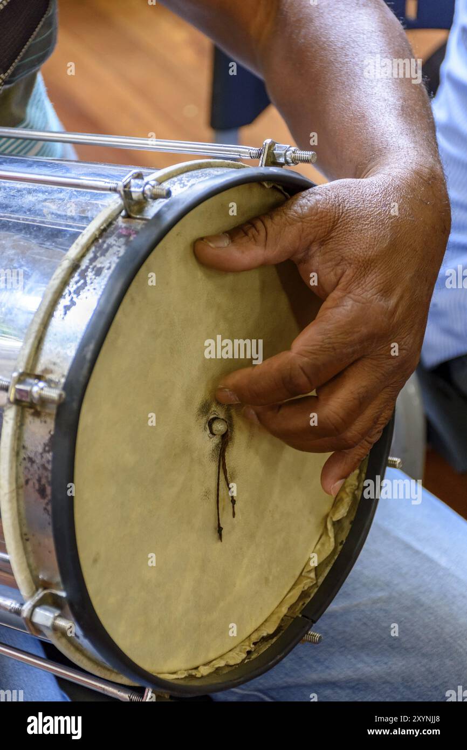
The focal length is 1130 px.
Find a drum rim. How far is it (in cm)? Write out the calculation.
Position in the image: (70, 441)
Endpoints: (160, 209), (190, 692)
Apparent span = √((190 - 160)² + (692 - 209)²) = 484 px
True span ≈ 22.4 cm
Depth = focal length × true span / apparent span = 1130 × 22.4 / 484 = 52.3 cm
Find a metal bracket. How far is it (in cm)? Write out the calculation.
Position in the image: (284, 155)
Endpoints: (261, 153), (315, 157)
Apparent span = √((315 - 261)² + (157 - 153)²) = 54 px
True span ≈ 3.0 cm
Depth = focal length × true span / apparent span = 1130 × 3.0 / 54 = 62.8 cm
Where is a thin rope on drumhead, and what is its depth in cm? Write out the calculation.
Position in the image: (226, 480)
Endpoints: (221, 540), (226, 432)
Apparent span = √((226 - 221)² + (540 - 432)²) = 108 px
True span ≈ 5.8 cm
Depth = focal length × true span / apparent span = 1130 × 5.8 / 108 = 60.7 cm
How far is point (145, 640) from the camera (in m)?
0.565
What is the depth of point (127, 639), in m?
0.552
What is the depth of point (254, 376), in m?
0.592
